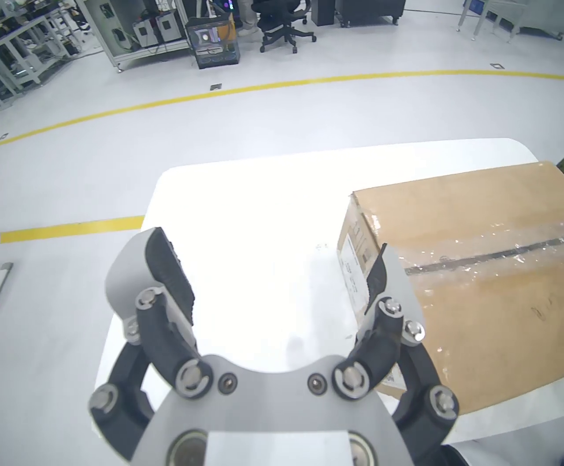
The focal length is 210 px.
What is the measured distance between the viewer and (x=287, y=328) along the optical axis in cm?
34.9

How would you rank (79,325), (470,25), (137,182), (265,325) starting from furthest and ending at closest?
(470,25) > (137,182) > (79,325) > (265,325)

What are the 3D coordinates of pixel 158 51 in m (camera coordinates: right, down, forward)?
(-1.461, -2.325, 2.494)

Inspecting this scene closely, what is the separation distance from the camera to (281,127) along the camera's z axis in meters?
1.65

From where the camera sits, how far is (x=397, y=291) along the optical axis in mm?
90

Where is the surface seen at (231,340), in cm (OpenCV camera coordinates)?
(-7.0, 17.6, 34.8)

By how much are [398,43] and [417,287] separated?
11.219 feet

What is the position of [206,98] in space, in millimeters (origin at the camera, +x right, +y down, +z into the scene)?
(-653, -1326, 1996)

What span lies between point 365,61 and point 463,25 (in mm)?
2308

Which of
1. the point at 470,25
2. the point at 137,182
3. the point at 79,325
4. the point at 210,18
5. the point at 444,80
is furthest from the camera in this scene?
the point at 470,25

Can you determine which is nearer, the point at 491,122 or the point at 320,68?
the point at 491,122

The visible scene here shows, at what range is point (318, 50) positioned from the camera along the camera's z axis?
2350 millimetres

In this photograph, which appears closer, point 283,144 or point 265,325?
point 265,325

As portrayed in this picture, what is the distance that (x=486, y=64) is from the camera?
1998 millimetres

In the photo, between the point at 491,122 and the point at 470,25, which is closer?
the point at 491,122

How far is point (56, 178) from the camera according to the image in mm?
1617

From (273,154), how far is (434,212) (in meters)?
1.39

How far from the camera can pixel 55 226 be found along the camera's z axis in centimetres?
135.4

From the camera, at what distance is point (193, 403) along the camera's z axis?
0.05 m

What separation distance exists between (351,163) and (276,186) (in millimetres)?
196

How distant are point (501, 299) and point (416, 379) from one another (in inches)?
8.06

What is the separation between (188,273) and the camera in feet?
1.37

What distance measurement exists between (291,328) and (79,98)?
3.66m
